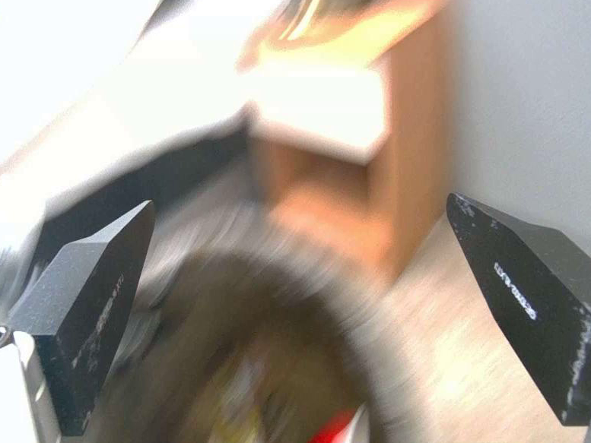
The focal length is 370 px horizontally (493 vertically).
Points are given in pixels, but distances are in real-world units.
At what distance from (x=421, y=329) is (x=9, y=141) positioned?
2.627ft

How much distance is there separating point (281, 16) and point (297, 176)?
0.37 metres

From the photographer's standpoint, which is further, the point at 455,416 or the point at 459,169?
the point at 459,169

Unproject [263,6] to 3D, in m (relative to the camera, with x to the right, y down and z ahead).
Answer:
(-0.073, -0.365, 0.821)

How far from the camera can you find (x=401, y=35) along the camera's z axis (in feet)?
2.27

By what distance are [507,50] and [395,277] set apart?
0.42 meters

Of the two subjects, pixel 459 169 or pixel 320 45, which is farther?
pixel 459 169

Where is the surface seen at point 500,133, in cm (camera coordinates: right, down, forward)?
(44.1, -14.3, 82.0)

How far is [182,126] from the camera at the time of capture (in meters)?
0.74

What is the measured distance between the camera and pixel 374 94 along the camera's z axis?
2.333 ft

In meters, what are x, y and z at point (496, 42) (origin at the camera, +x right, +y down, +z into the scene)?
(0.378, -0.254, 0.713)

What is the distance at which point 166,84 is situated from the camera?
2.302 ft

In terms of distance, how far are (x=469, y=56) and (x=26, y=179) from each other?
2.732ft

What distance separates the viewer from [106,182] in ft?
2.18

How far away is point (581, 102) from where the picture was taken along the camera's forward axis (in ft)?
2.22

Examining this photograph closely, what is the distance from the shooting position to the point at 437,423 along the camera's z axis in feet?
2.22

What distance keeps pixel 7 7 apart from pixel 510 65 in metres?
0.86

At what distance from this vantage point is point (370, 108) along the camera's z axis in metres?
0.73

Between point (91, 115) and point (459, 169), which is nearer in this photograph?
point (91, 115)

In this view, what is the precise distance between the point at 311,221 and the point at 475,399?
493 millimetres

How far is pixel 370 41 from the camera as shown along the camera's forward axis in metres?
0.70
